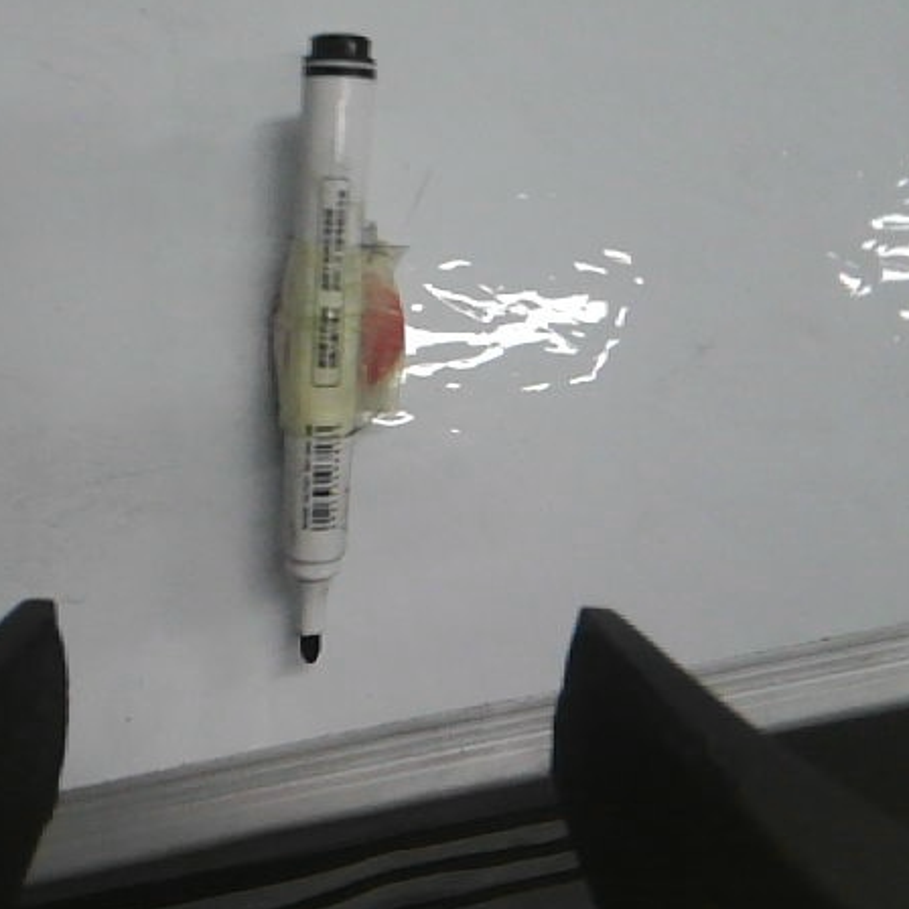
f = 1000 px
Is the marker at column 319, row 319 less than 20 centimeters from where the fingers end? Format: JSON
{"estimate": true}

